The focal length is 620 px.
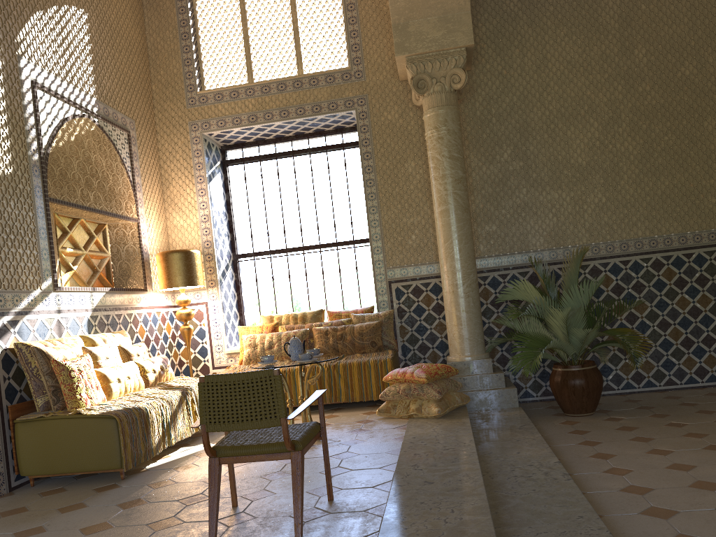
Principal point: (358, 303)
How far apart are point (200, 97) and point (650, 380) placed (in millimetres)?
9187

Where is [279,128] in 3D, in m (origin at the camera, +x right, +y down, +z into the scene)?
(-1.45, -3.21, 11.37)

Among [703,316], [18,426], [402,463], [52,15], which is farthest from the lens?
[703,316]

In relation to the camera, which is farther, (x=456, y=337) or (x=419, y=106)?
(x=419, y=106)

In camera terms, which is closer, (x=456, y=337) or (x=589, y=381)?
(x=589, y=381)

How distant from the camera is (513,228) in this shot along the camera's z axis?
1047cm

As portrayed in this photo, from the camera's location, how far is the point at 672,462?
638cm

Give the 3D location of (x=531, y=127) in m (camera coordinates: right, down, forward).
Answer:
(2.92, -2.95, 10.40)

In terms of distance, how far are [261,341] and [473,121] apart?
5.17 metres

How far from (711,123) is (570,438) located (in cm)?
597

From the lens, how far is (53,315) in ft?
25.3

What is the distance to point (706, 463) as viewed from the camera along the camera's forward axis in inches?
245

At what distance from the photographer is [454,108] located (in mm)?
9737

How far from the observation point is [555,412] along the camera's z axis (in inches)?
371

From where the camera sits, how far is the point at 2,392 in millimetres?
6698

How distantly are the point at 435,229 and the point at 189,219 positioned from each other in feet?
14.6

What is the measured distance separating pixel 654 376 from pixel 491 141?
474 centimetres

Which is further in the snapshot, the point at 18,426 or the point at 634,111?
the point at 634,111

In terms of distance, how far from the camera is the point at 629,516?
5070mm

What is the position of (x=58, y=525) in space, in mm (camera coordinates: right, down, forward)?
(-2558, 1899, 5286)

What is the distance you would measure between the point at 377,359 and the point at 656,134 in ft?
19.3

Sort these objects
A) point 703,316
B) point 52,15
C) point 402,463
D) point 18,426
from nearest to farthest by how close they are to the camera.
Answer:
point 402,463, point 18,426, point 52,15, point 703,316

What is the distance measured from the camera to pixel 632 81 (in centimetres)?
1018
